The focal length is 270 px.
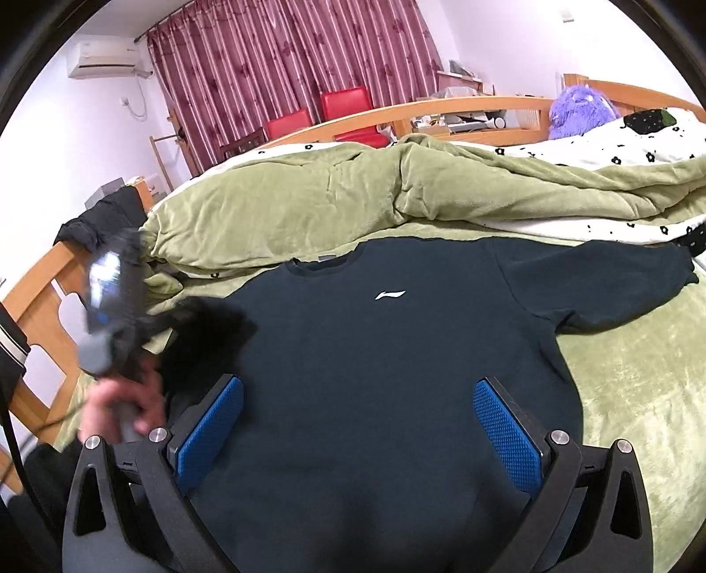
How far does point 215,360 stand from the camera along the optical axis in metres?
0.379

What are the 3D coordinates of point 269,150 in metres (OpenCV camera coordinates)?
(-0.291, -0.490, 0.755)

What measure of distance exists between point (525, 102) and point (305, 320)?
115.0 cm

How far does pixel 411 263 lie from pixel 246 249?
39.2 centimetres

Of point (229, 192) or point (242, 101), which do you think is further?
point (242, 101)

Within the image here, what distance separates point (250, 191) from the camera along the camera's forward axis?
0.633 meters

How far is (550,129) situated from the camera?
748 millimetres

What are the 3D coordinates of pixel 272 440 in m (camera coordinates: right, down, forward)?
(-0.097, 0.157, 0.265)

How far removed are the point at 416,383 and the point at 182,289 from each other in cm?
72.4

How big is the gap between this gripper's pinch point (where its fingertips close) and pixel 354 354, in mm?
210

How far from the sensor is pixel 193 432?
69 mm

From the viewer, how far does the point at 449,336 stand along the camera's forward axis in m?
0.315

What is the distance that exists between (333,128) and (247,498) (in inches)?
39.24

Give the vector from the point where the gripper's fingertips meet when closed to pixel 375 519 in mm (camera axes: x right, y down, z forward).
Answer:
(13, 150, 48)

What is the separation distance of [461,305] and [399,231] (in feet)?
0.867

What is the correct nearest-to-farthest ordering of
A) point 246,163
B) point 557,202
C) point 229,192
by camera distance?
point 557,202 < point 229,192 < point 246,163

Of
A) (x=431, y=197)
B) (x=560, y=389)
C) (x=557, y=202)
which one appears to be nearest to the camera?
(x=560, y=389)

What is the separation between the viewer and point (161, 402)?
0.663ft

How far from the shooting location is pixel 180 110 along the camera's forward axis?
160.2 centimetres

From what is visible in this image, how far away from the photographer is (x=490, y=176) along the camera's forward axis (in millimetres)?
457

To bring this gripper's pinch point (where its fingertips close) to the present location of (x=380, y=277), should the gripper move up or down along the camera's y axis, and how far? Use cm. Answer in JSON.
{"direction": "up", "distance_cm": 7.4}

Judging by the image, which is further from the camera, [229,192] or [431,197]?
[229,192]

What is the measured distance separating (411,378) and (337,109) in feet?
6.736

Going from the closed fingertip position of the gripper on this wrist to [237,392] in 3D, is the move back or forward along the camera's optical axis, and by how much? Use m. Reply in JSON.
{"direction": "back", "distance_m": 0.024}

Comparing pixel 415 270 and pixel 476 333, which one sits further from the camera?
pixel 415 270

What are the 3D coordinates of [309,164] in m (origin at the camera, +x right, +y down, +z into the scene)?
(-0.139, -0.390, 0.699)

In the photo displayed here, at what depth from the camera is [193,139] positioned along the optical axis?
180.4 cm
